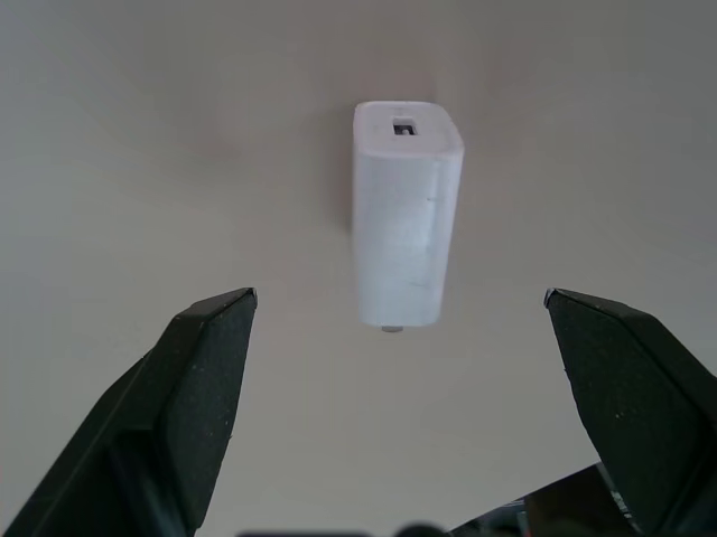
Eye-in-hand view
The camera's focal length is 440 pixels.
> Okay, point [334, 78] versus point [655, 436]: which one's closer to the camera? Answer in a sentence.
Between point [655, 436] and point [334, 78], the nearer to the camera turns out to be point [655, 436].
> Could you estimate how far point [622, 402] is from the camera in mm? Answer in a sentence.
Measured from the camera, point [622, 402] is 75mm away.
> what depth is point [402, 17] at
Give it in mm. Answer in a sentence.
In this image, the depth of point [402, 17] is roughly 104mm.
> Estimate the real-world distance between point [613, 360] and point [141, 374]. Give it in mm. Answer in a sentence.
In the real scene, point [613, 360] and point [141, 374] are separated by 78mm, point to point.
